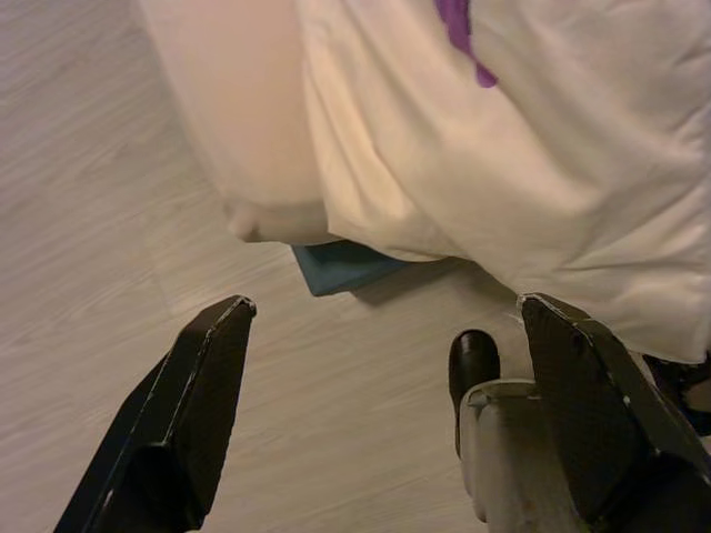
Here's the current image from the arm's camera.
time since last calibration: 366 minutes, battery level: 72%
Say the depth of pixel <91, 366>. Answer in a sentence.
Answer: Pixel <91, 366> is at a depth of 83.9cm.
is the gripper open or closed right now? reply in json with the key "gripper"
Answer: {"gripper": "open"}
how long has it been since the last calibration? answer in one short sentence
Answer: it's been 366 minutes since the last calibration.
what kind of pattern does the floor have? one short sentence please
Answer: the floor has a pale, streaky wood-grain pattern.
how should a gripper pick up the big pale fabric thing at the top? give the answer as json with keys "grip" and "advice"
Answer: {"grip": "pinch a loose fold", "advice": "lift slowly so the soft fabric doesn't snag or drag on the floor"}
